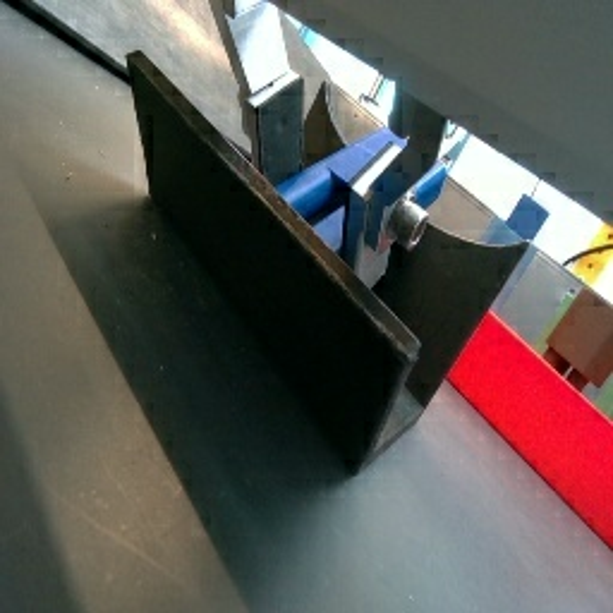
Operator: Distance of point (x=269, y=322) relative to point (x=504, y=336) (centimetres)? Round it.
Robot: Around 22 centimetres, point to point.
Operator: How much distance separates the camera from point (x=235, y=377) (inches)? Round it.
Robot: 4 inches from the camera.
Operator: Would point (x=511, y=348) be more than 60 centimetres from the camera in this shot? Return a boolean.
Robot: false
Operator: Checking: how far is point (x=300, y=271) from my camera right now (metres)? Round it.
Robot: About 0.09 metres.
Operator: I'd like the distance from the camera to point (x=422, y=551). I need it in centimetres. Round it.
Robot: Estimated at 10 centimetres.
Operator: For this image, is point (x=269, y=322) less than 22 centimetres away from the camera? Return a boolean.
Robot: true
